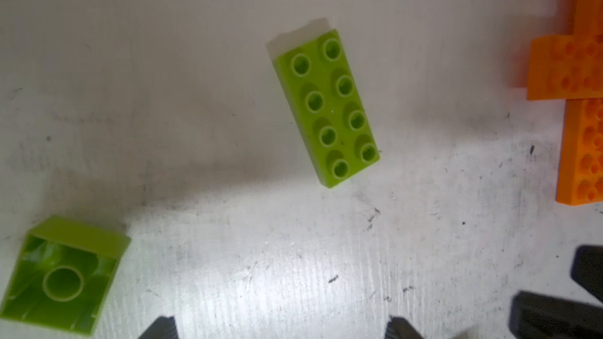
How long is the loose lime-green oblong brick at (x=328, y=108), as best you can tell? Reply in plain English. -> About 70 mm.
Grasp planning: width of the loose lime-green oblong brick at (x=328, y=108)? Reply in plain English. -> About 31 mm across.
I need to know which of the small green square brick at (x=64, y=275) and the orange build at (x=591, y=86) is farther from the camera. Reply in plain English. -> Looks like the orange build.
